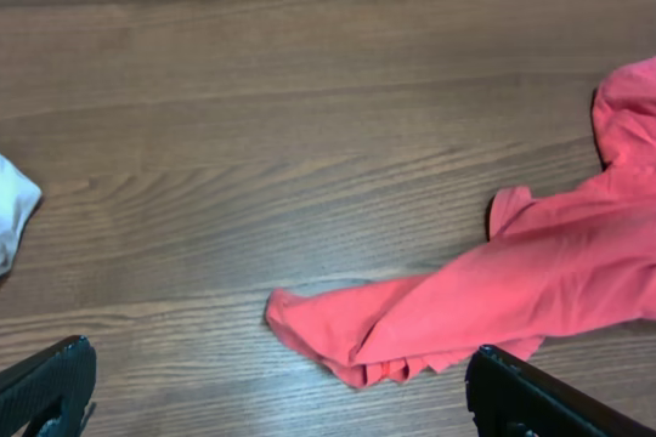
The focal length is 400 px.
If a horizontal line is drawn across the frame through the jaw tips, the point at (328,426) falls below it.
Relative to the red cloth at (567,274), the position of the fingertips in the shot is lower.
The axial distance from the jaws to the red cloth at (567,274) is 21.3 cm.
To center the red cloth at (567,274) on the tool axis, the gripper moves 24.6 cm to the right and 12.0 cm down.
